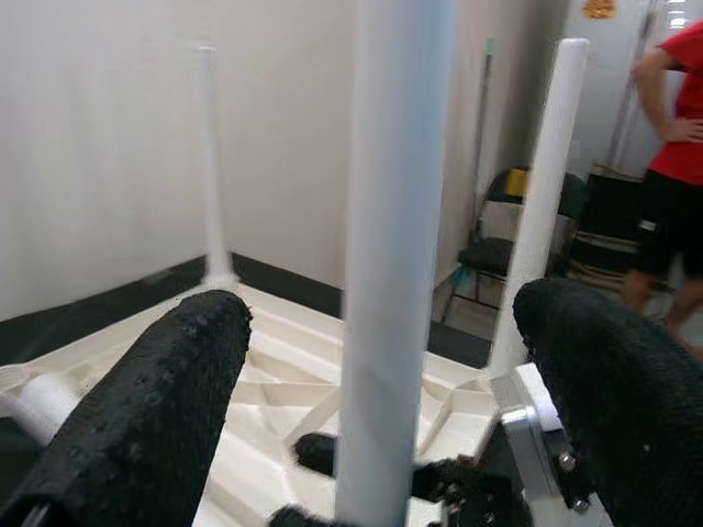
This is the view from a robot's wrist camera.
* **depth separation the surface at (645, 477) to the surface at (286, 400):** 43.7 centimeters.
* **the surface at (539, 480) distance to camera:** 18.2 centimeters.
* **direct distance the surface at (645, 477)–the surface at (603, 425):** 0.9 centimeters.
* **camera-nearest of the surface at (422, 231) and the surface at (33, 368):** The surface at (422, 231).
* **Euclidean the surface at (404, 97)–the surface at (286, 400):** 46.1 centimeters.
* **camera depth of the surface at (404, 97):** 8.8 centimeters.
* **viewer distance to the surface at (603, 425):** 7.2 centimeters.
